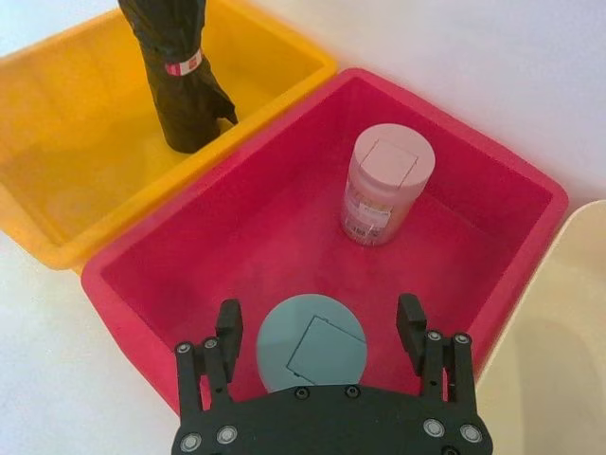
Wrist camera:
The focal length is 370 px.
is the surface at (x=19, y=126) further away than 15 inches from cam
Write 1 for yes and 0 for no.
0
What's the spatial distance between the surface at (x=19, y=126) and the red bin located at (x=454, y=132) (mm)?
About 334 millimeters
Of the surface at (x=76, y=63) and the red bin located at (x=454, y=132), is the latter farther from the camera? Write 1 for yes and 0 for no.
0
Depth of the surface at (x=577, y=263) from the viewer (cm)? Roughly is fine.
About 27 centimeters
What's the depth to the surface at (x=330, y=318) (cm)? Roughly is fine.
About 17 centimeters
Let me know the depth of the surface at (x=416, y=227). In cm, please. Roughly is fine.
About 29 centimeters
